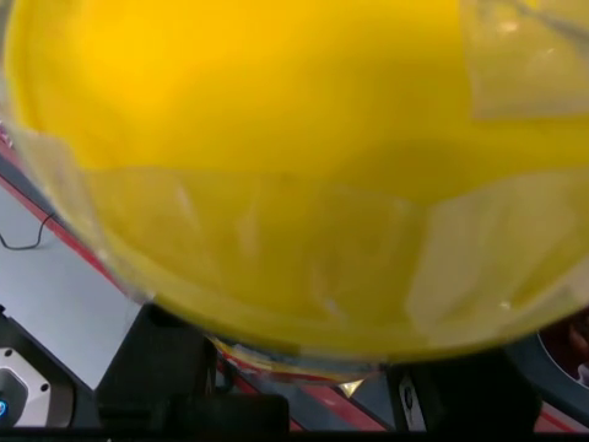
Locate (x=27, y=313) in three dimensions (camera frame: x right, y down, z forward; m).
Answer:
(-0.853, 0.297, 1.209)

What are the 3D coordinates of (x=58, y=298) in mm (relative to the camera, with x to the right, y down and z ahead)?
(-761, 251, 1227)

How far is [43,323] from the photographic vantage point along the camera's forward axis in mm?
1192

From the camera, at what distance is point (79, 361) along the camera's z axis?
113.8 cm

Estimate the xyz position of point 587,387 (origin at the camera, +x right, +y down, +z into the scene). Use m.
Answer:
(0.161, 0.092, 0.238)

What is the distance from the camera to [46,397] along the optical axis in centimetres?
36.8

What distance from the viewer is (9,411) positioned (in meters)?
0.37

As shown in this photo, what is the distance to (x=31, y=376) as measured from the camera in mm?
377

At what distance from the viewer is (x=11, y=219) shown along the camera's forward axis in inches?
52.83

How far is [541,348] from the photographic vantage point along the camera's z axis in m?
0.25

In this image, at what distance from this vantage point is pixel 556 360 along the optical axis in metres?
0.24

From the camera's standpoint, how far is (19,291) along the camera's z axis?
1243 millimetres
